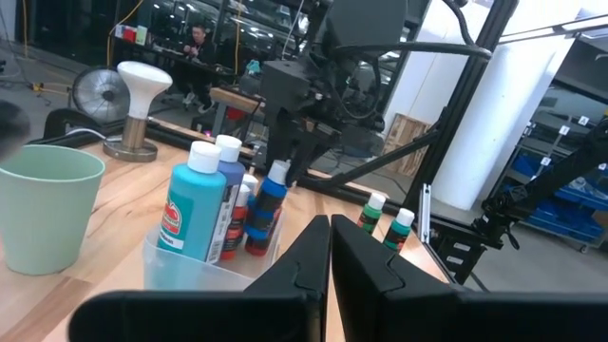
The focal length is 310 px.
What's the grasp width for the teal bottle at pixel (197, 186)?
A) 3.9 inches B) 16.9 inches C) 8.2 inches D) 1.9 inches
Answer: D
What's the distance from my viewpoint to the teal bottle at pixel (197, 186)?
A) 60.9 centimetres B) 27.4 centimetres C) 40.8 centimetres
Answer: B
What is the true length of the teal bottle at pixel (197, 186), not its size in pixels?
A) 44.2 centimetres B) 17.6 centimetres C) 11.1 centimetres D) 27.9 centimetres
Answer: C
